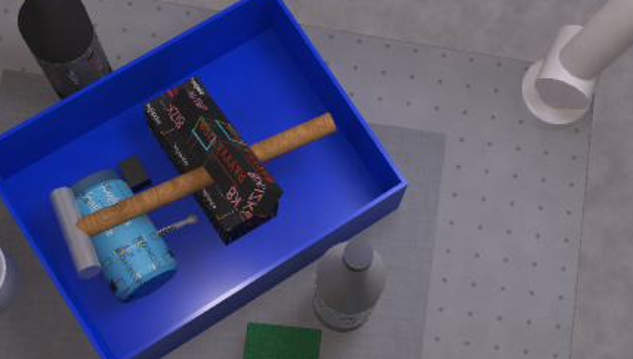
Question: Find the distance between the hammer at 161,195 and the camera. Give it in meters.
Answer: 1.24 meters.

Question: Give me the depth of the bottle at 348,285. Give it in meters.
Answer: 1.10 meters.

Question: Using depth, how far is the hammer at 161,195 from the bottle at 348,285 (meters)?
Answer: 0.27 meters.

Question: Point 215,98 or point 630,24: which one is nearer the camera?
Answer: Point 630,24.

Question: Say the depth of point 615,52. Give it in meters.
Answer: 1.17 meters.

Question: distance camera point 334,191
Give it in meters.
Answer: 1.36 meters.

